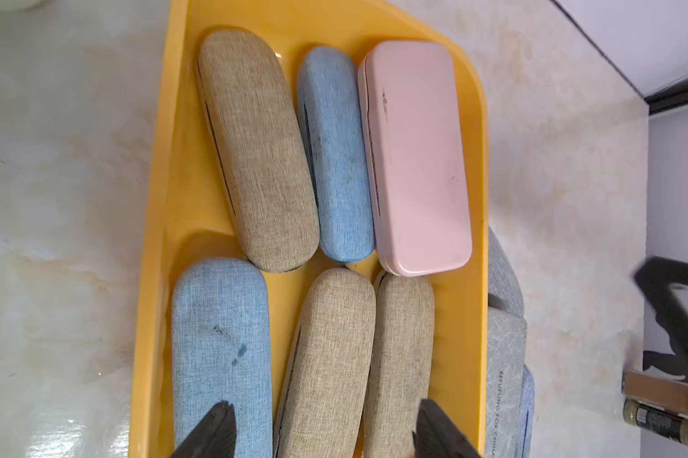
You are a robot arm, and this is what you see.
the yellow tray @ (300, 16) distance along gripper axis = 203 millimetres
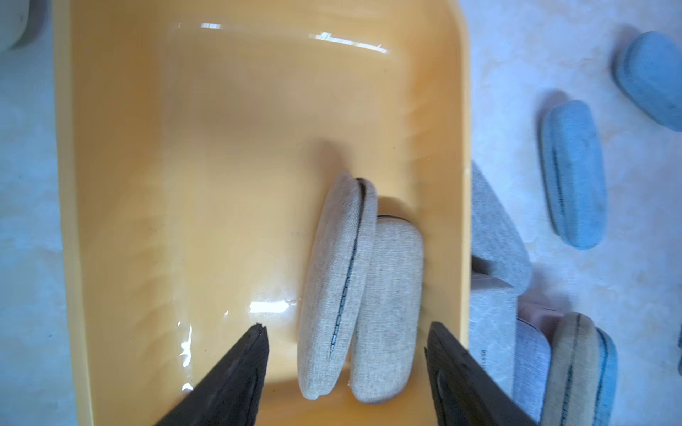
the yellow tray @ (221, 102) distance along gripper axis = 148 millimetres
